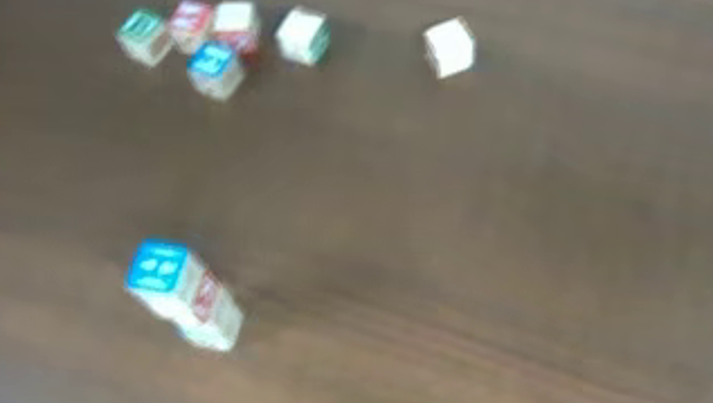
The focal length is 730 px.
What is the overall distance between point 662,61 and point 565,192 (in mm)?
160

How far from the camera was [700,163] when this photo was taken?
22.50 inches

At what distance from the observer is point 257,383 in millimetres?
528

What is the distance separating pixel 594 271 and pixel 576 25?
0.789 ft

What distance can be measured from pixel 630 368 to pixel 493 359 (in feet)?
0.323

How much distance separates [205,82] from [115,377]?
0.835ft

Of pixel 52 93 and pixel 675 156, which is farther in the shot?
pixel 52 93

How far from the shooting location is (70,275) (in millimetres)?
589

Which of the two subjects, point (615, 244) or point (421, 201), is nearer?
point (615, 244)

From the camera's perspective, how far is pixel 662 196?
561mm

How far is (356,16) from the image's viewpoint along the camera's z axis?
2.248ft

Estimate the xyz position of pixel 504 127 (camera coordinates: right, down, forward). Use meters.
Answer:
(0.126, -0.062, 0.610)

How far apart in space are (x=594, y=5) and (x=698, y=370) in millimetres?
345

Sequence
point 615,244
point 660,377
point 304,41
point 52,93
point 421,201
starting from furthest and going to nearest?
1. point 52,93
2. point 304,41
3. point 421,201
4. point 615,244
5. point 660,377

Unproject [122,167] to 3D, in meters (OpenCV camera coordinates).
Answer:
(-0.192, -0.027, 0.633)

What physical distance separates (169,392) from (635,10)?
0.512 meters

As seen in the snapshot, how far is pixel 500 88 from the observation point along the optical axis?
24.74 inches

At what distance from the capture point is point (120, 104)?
2.188 feet

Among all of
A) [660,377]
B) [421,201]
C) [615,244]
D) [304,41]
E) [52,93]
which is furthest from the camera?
[52,93]

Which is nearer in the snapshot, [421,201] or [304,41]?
[421,201]

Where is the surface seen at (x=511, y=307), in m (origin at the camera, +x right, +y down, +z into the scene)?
(0.116, 0.079, 0.532)

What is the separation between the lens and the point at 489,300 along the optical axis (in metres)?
0.537

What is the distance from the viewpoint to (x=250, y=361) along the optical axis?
21.13 inches
